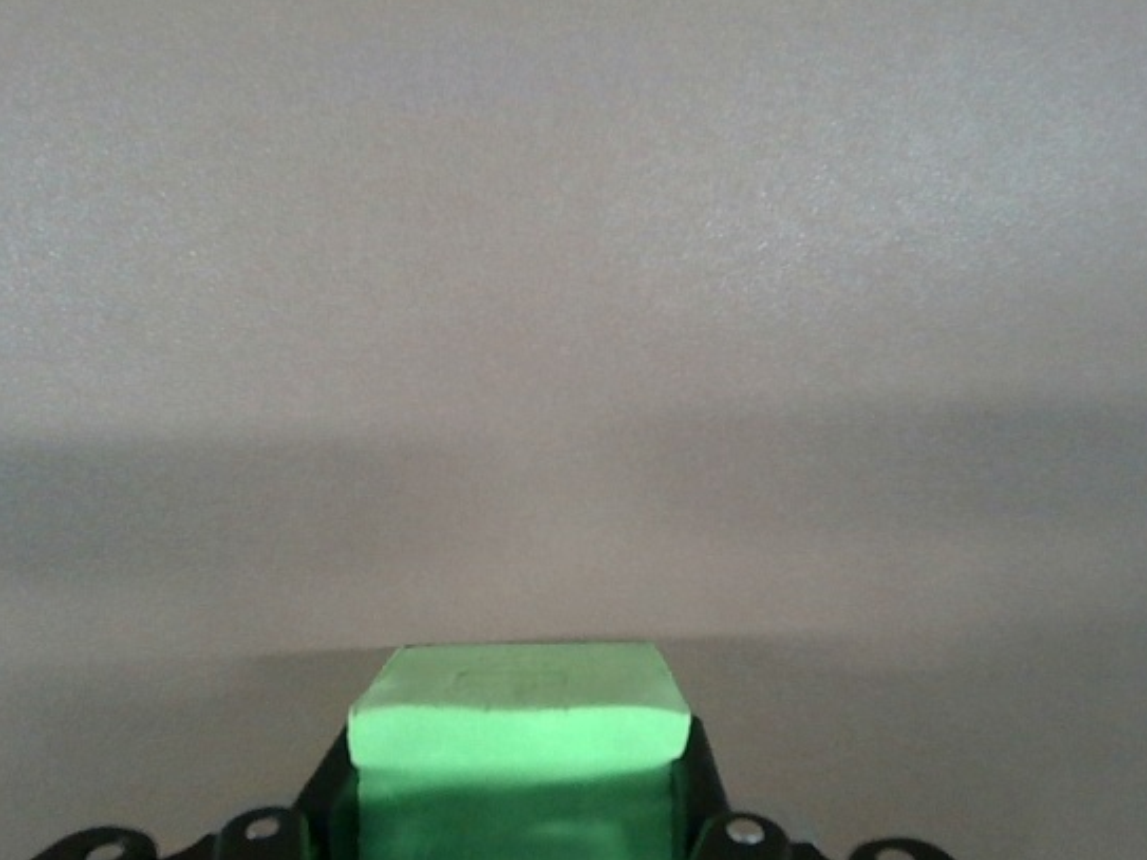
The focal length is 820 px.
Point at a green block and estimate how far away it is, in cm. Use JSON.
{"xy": [516, 799], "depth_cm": 12.8}
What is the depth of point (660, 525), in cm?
18.5
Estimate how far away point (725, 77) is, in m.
0.172
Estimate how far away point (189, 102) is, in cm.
16.6
